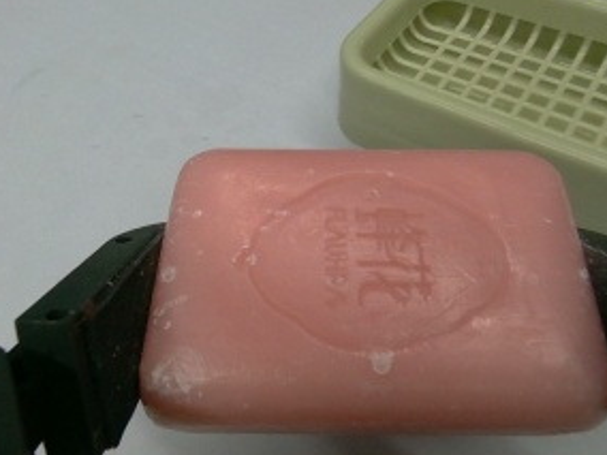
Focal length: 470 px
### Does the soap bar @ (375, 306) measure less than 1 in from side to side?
No

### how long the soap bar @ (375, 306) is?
2.9 in

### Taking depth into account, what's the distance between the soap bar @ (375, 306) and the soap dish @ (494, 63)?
5.8 in

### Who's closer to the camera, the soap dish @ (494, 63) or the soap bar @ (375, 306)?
The soap bar

